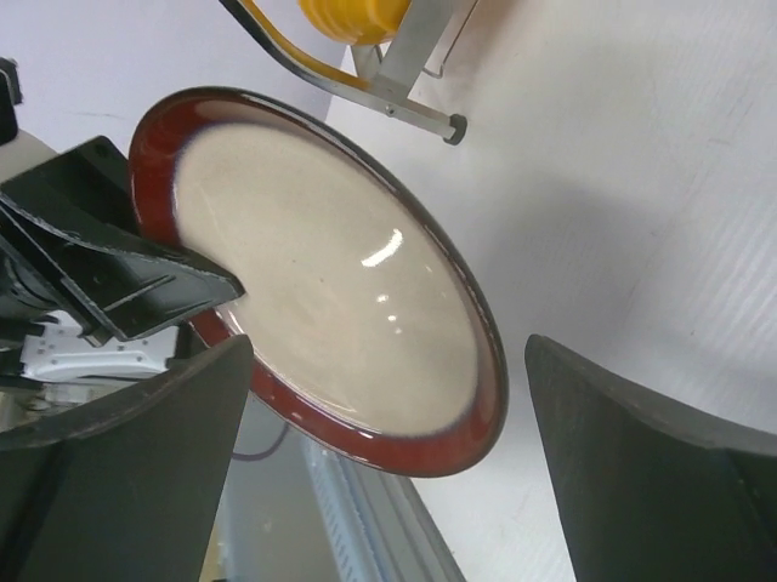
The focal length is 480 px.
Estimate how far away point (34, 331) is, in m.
0.489
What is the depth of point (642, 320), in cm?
21.0
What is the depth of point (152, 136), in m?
0.184
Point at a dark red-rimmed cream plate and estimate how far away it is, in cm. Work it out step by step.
Location: (366, 318)
Endpoints: (154, 106), (485, 453)
Apparent size = √((485 - 154)² + (453 - 106)²) = 480 px
Real size ≈ 17.9 cm
Depth = focal length · real size / apparent size = 480 · 17.9 / 480 = 17.9 cm
